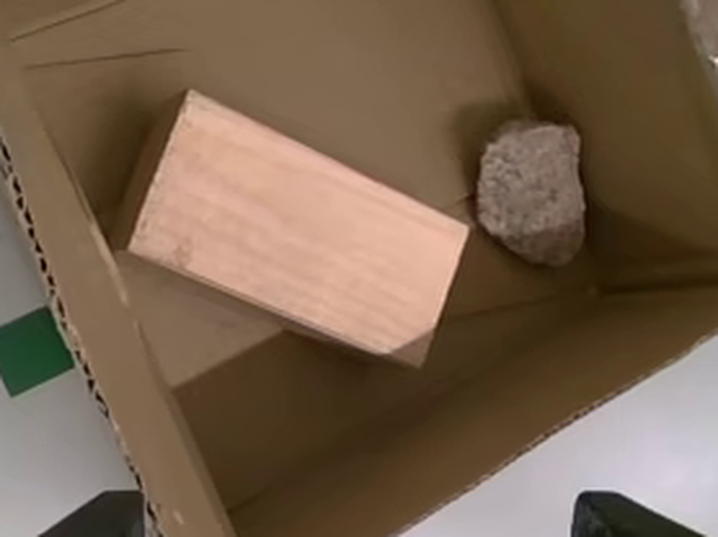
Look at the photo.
Q1. Which of point (x=461, y=489) and point (x=65, y=73) is at the front, depth-wise?
A1. point (x=461, y=489)

Q2. Distance of point (x=680, y=127) from the lens, in millimeters? Just the number.
A2. 426

Q3. How far is point (x=613, y=65) from point (x=461, y=489), in millimeters? Just the number.
A3. 200

Q4. Depth of point (x=466, y=264) from the viewer, in millimeters? Just the number.
A4. 475

